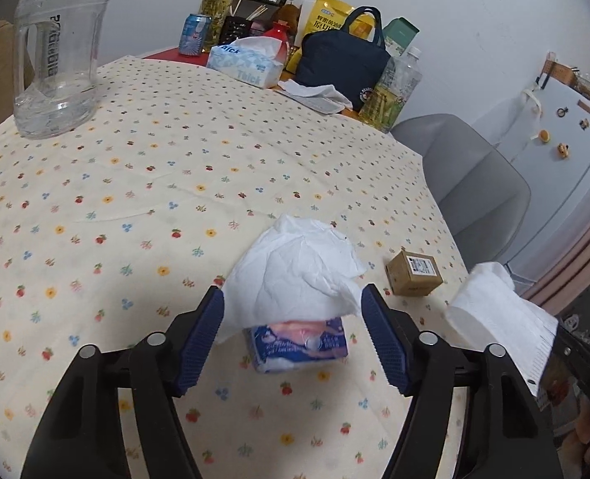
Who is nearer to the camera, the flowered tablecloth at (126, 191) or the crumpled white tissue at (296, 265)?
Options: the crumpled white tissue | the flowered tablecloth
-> the crumpled white tissue
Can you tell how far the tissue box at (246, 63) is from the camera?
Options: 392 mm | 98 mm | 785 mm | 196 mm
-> 392 mm
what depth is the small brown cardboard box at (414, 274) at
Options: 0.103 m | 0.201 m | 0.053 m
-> 0.201 m
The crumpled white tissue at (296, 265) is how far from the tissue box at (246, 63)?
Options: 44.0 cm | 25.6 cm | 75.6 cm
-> 44.0 cm
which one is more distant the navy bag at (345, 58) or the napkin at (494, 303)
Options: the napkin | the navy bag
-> the navy bag
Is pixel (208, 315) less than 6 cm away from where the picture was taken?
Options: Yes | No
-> No
